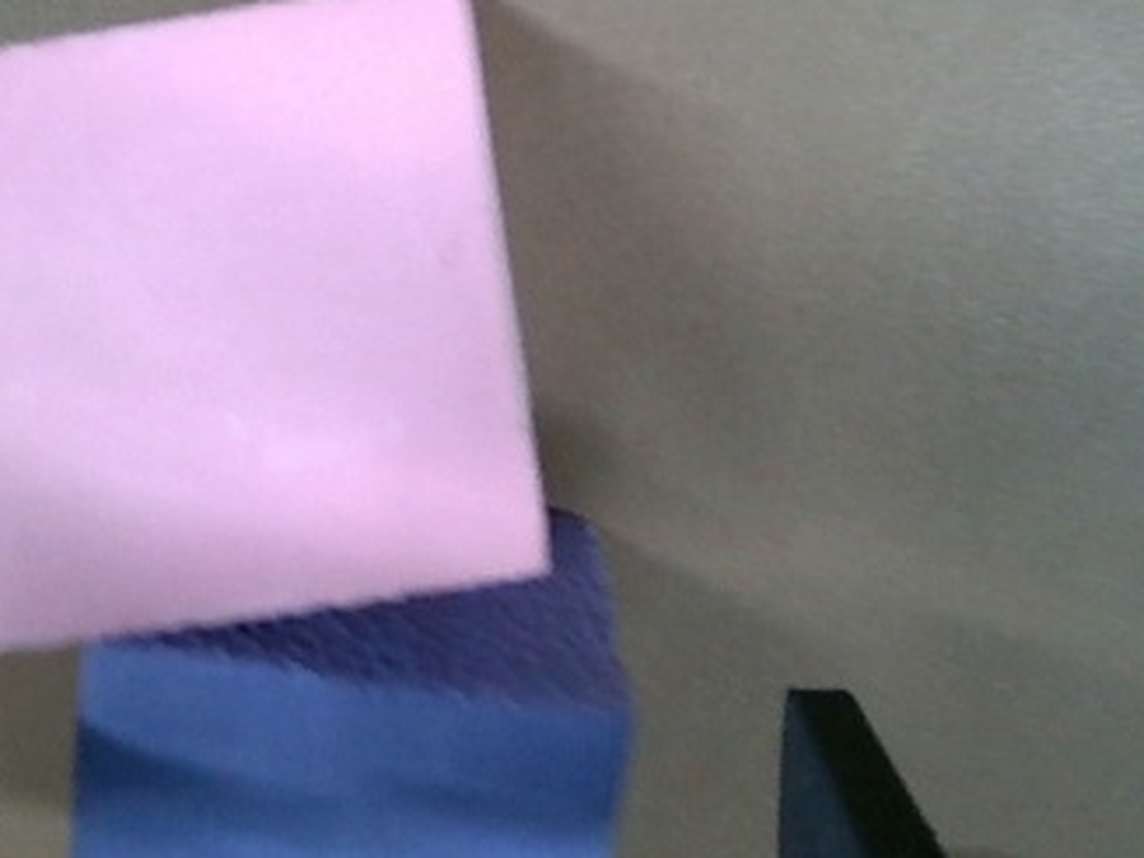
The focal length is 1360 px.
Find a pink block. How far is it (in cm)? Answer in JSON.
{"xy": [215, 278], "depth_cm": 13.5}
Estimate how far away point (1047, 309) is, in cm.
19.5
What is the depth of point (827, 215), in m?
0.193
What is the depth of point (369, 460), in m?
0.138
